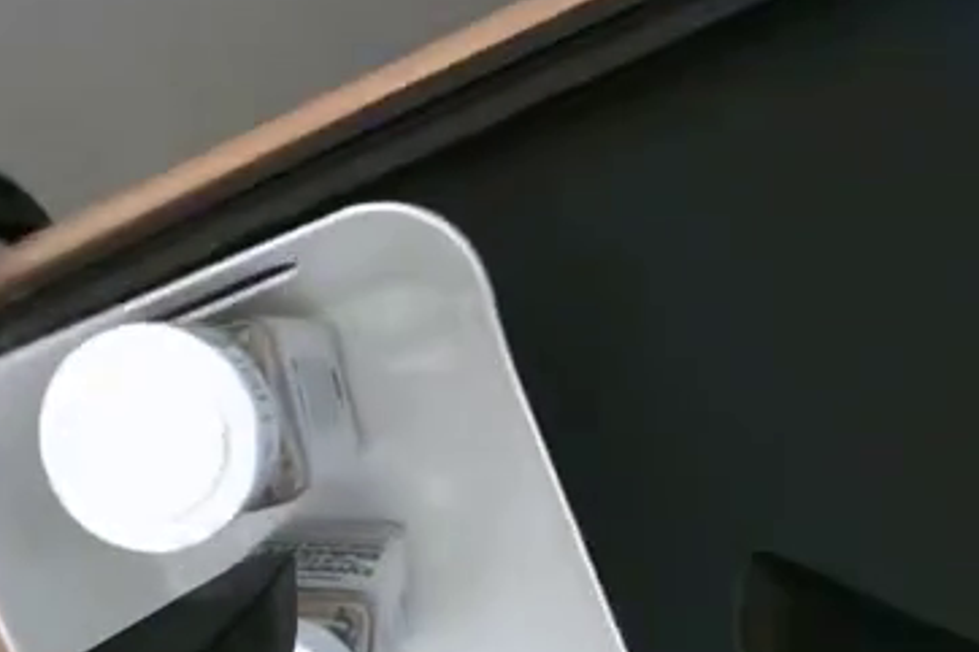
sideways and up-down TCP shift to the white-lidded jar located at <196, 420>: Left by 5.5 centimeters, then up by 0.5 centimeters
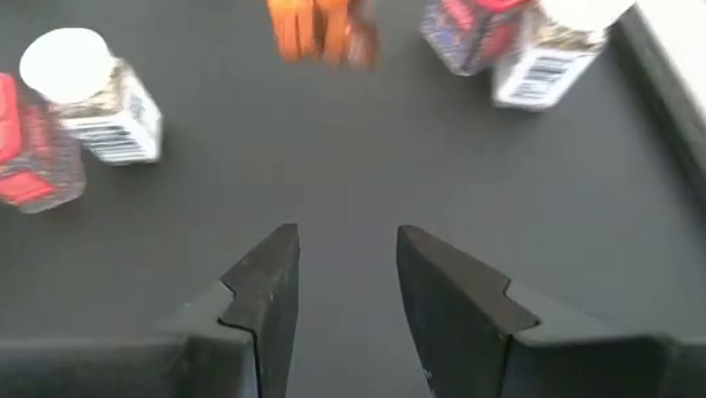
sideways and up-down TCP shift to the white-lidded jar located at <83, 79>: Left by 13.5 centimeters, then up by 1.8 centimeters
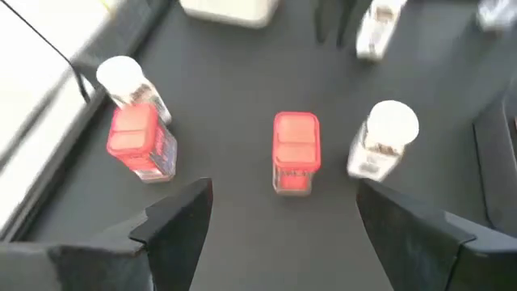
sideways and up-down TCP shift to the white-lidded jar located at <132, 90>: Left by 16.0 centimeters, then up by 1.6 centimeters
